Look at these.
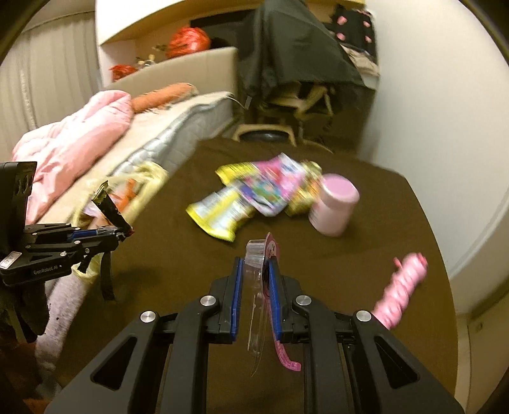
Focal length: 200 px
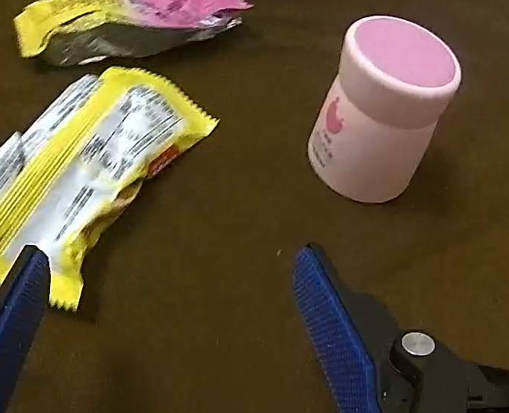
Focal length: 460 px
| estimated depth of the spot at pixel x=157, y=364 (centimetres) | 16 |
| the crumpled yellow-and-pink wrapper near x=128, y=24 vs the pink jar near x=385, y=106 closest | pink jar |
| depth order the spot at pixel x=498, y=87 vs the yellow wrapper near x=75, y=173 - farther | spot at pixel x=498, y=87 |
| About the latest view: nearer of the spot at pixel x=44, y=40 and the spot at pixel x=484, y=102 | spot at pixel x=44, y=40 |
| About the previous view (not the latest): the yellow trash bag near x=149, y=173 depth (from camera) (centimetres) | 39 |
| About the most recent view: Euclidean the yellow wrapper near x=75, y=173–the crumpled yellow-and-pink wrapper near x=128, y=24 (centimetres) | 10 |
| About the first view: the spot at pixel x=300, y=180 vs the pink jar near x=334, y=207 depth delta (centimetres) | 6 |
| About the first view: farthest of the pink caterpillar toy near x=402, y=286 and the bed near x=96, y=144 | bed |
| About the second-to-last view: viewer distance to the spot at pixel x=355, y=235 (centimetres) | 26 |
